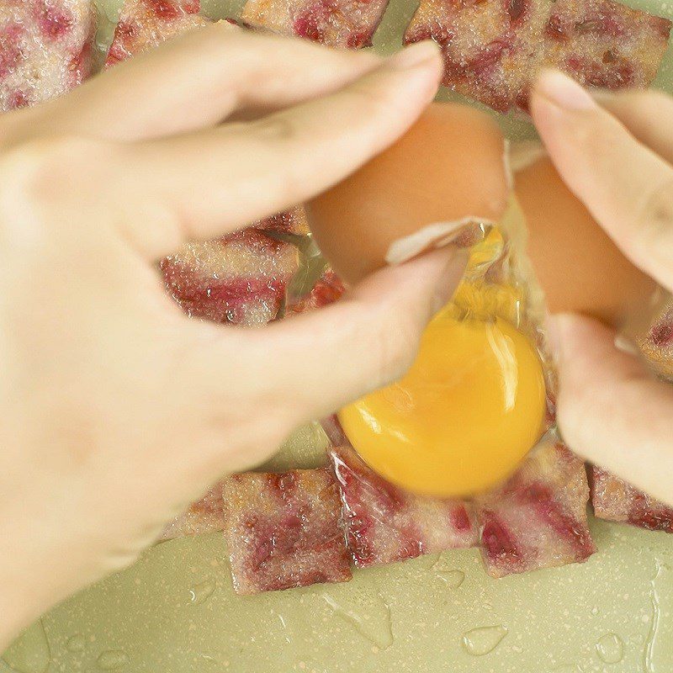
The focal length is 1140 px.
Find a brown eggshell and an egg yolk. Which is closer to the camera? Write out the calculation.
Brown eggshell: pixel (414, 190), depth ≈ 19.2 cm
Egg yolk: pixel (454, 409), depth ≈ 24.6 cm
Compare the depths: 19.2 < 24.6
Closer to the camera: brown eggshell
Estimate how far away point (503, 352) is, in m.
0.255
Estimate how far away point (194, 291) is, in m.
0.274
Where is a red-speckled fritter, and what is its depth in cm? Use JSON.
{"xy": [395, 516], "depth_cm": 27.6}
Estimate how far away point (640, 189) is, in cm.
18.2
